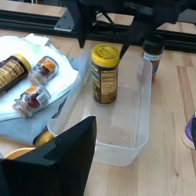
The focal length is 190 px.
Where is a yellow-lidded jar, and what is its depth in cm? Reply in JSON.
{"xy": [104, 73], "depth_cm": 32.2}
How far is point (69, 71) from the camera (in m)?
0.413
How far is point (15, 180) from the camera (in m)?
0.041
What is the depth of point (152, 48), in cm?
37.5
